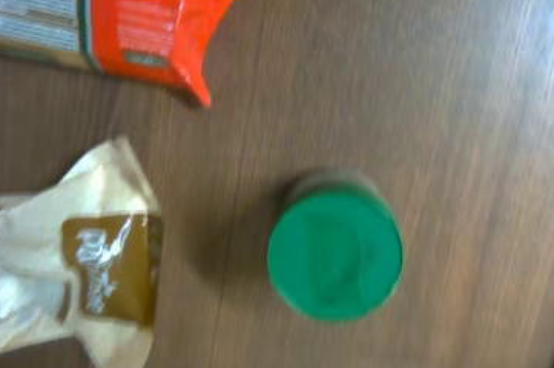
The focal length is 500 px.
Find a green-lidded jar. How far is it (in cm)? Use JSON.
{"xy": [333, 252], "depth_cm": 24.1}
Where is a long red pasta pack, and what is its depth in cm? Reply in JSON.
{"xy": [97, 14], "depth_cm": 25.6}
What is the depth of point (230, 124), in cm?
30.5
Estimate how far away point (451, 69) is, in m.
0.30
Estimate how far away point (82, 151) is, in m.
0.30
